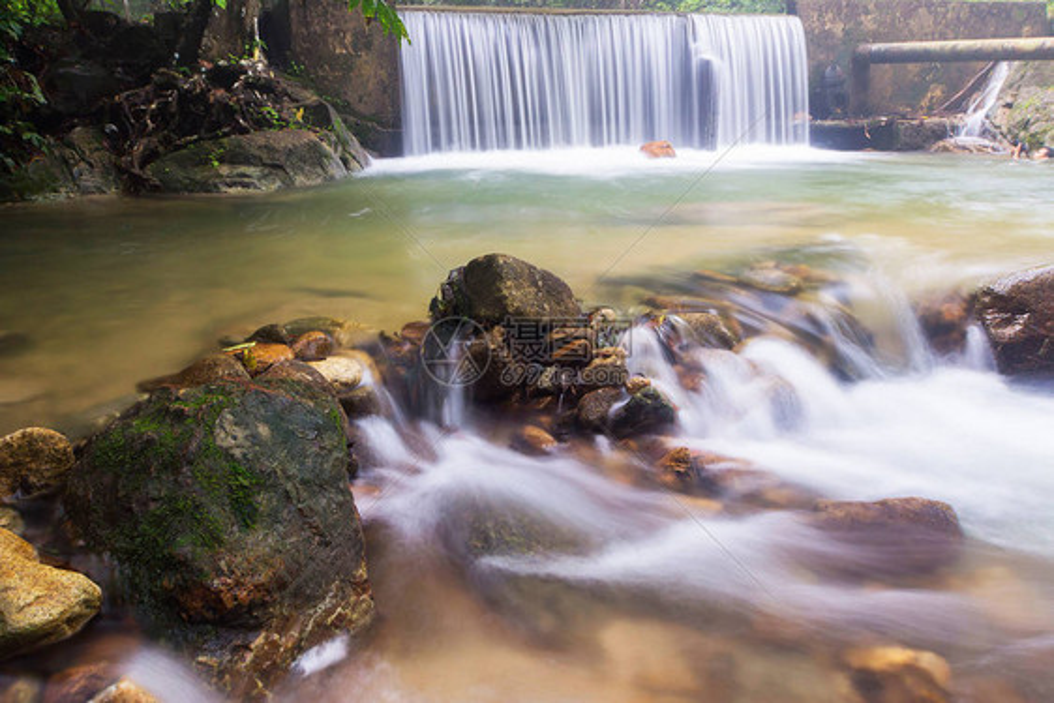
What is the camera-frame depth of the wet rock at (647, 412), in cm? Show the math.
Edge pixels: (609, 419), (677, 419)
Physical span parallel to the image plane: about 36.6 cm
Span in the image = 677 - 609 = 68 px
Focal length: about 660 px
Depth = focal length * physical span / span in the image = 660 * 36.6 / 68 = 355.2 cm
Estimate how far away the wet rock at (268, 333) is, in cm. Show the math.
Edge pixels: (246, 338), (292, 341)
Physical span parallel to the image plane: about 27.7 cm
Span in the image = sqrt((292 - 246)^2 + (341 - 338)^2) = 46 px
Depth = focal length * physical span / span in the image = 660 * 27.7 / 46 = 397.4 cm
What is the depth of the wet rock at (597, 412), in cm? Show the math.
Edge pixels: (611, 386), (587, 430)
Physical span parallel to the image plane: about 27.5 cm
Span in the image = sqrt((611 - 587)^2 + (430 - 386)^2) = 50 px
Depth = focal length * physical span / span in the image = 660 * 27.5 / 50 = 363.0 cm
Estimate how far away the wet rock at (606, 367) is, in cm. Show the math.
Edge pixels: (579, 373), (628, 373)
Physical span parallel to the image plane: about 28.6 cm
Span in the image = 628 - 579 = 49 px
Depth = focal length * physical span / span in the image = 660 * 28.6 / 49 = 385.2 cm
